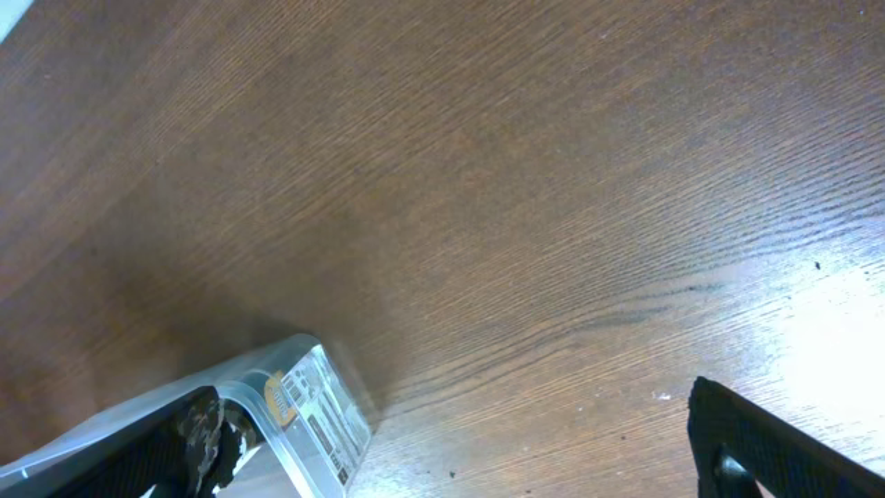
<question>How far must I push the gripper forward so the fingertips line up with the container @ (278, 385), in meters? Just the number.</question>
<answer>0.16</answer>
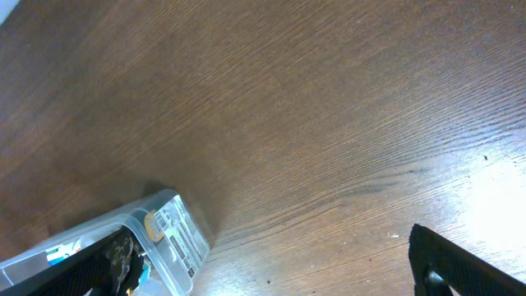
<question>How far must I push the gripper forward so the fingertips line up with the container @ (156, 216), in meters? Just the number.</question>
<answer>0.16</answer>
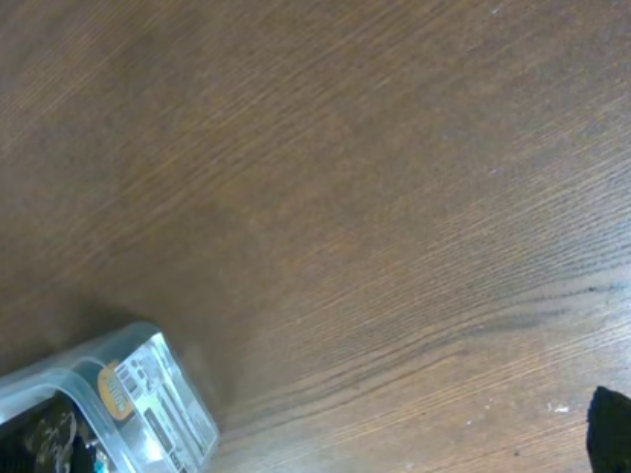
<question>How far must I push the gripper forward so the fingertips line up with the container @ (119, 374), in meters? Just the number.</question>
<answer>0.16</answer>
